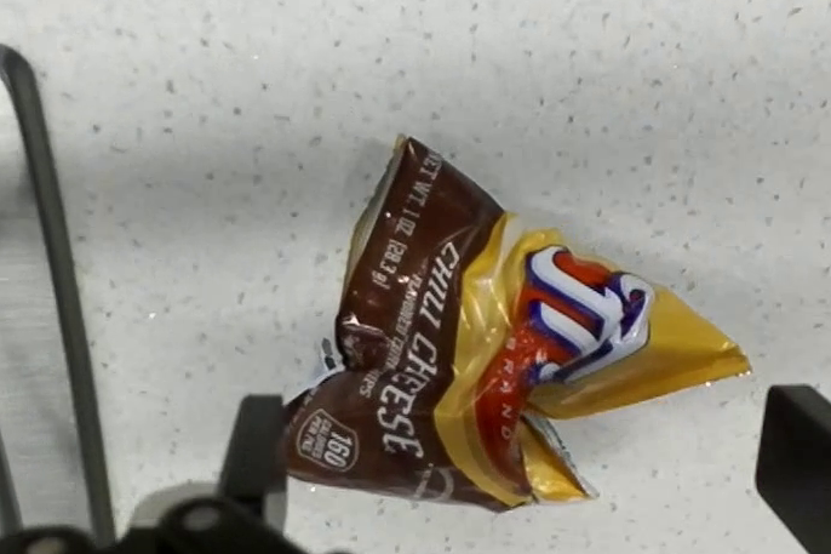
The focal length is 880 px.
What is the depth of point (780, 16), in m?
0.28
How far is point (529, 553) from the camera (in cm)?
34.5
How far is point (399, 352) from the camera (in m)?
0.26
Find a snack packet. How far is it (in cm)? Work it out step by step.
Location: (506, 335)
Endpoints: (427, 498), (576, 250)
Span in the image = √((576 - 427)² + (498 - 250)²) = 289 px
Actual span ≈ 8.5 cm
Depth = focal length · actual span / span in the image = 880 · 8.5 / 289 = 25.9 cm
